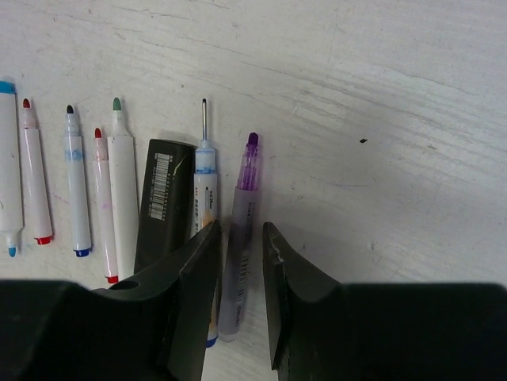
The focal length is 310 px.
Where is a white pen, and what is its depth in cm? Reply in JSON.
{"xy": [80, 221], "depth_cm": 18.1}
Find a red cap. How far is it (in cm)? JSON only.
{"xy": [46, 240], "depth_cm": 19.3}
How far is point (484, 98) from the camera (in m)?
0.115
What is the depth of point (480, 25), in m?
0.112
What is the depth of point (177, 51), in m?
0.150
